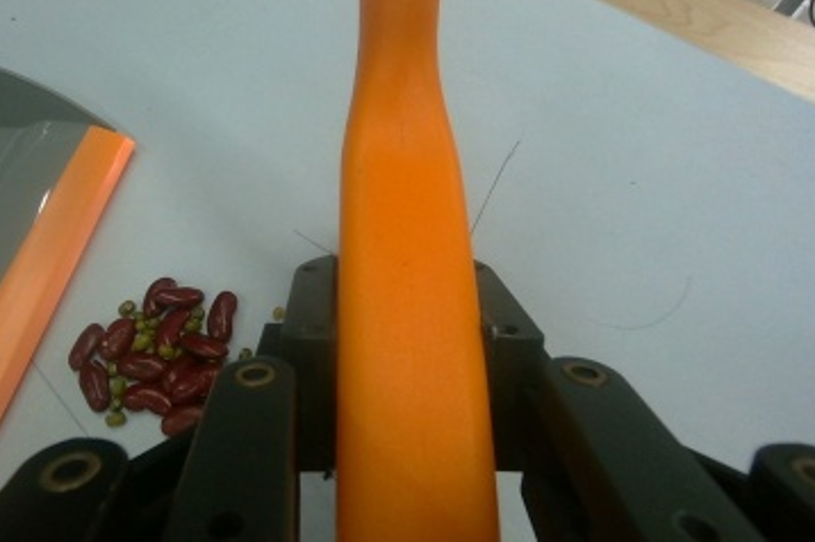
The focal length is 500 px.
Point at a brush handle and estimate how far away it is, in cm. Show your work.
Position in the image: (410, 278)
Edges: (340, 268), (474, 268)
Size in pixels = 474 − 340 = 134 px
True size ≈ 2.3 cm
Distance = focal length × true size / size in pixels = 500 × 2.3 / 134 = 8.6 cm
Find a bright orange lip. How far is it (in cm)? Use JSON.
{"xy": [23, 313], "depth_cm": 15.6}
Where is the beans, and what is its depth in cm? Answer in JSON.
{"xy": [153, 360], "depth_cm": 14.6}
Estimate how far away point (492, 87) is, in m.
0.218
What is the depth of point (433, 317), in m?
0.080
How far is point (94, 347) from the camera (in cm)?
15.0
